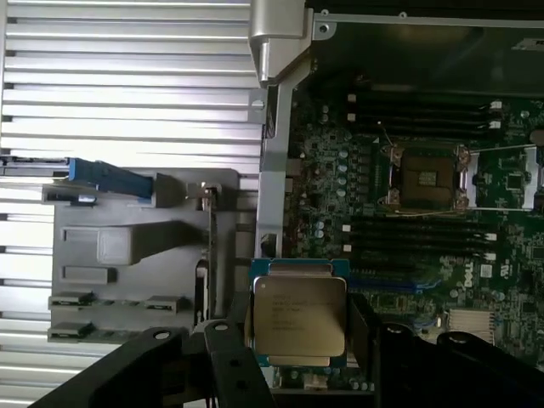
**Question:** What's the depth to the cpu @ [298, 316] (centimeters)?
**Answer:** 13.7 centimeters.

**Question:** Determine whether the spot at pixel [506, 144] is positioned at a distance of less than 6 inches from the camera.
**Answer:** No.

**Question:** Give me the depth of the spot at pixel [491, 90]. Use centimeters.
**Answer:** 34.3 centimeters.

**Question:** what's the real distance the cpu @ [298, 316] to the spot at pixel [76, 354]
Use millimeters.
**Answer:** 380 millimeters.

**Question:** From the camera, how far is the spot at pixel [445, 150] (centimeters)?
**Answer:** 35.8 centimeters.

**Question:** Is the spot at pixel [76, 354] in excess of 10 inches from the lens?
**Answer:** Yes.

